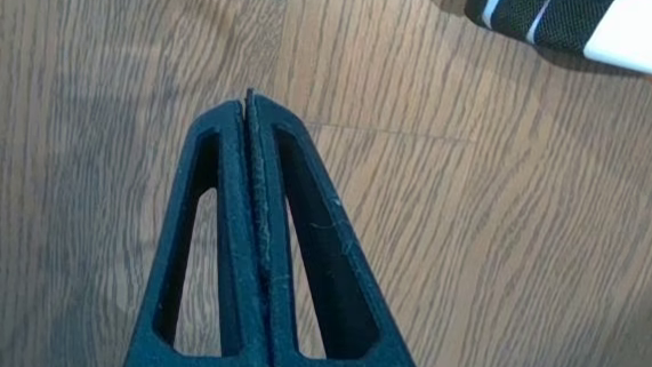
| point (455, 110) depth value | 458mm |
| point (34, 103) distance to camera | 412mm |
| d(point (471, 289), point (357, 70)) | 171mm |
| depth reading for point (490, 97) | 459mm |
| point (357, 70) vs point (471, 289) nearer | point (357, 70) |
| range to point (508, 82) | 457mm |
